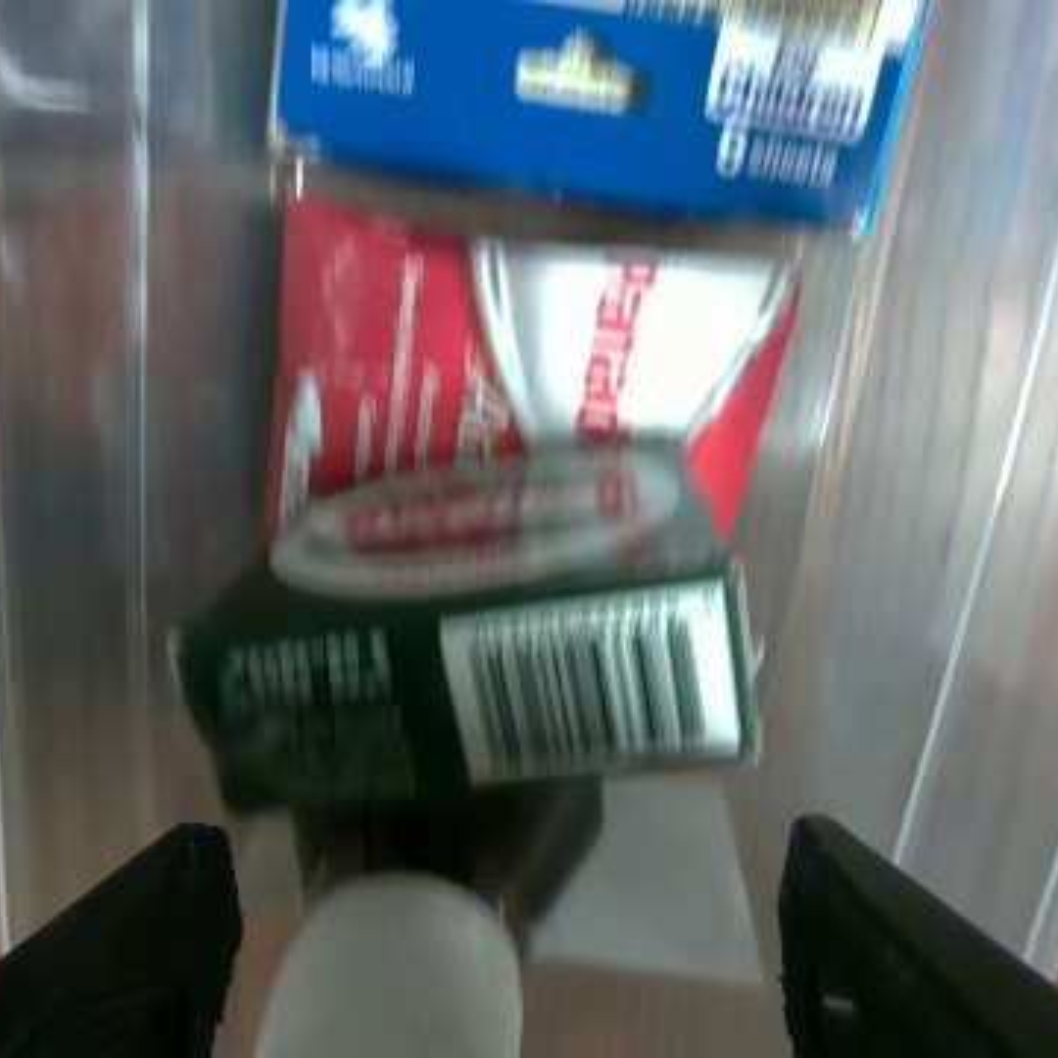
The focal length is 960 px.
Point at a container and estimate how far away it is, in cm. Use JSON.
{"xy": [1027, 357], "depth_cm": 18.7}
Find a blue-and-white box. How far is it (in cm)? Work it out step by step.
Position in the image: (674, 107)
Edge pixels: (277, 114), (900, 114)
Size in the image = 900 - 277 = 623 px
Physical size: about 10.0 cm
Depth = focal length * physical size / size in the image = 960 * 10.0 / 623 = 15.4 cm
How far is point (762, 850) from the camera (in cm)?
22.0
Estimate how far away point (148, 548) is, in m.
0.214
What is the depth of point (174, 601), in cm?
21.7
